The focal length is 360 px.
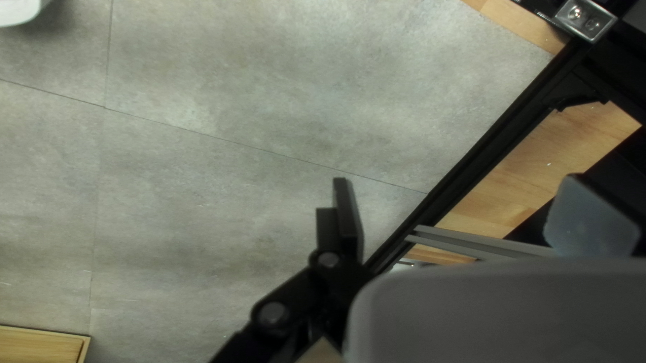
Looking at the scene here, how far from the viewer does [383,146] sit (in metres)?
0.327

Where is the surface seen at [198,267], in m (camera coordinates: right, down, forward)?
(-0.143, 0.097, 0.425)

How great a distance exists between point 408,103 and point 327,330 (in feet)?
0.750

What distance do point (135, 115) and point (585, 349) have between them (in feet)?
0.965

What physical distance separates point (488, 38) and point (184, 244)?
1.129ft

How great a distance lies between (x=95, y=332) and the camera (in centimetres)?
50.4

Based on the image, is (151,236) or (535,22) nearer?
(535,22)

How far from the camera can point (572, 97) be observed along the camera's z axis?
27.3cm

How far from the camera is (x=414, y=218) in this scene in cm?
39.7

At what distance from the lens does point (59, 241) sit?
365 mm

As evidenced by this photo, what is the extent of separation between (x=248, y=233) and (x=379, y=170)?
6.15 inches

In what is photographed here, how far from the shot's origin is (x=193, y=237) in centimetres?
38.5

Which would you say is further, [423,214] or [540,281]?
[423,214]

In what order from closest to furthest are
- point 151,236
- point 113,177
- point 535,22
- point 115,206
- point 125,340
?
point 535,22, point 113,177, point 115,206, point 151,236, point 125,340

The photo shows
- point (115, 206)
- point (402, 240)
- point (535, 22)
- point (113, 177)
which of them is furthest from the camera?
point (402, 240)

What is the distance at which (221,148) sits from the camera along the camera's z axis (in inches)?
12.10

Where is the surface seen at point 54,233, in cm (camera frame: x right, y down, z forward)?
(-26.1, 4.8, 35.5)

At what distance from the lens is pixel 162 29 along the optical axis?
0.234m

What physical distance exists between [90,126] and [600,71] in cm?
37.4

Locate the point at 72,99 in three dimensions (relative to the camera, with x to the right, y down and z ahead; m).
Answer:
(-0.179, -0.061, 0.260)

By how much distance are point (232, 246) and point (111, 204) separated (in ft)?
0.419

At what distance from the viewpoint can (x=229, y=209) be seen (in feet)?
1.190

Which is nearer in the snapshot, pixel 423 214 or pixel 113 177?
pixel 113 177
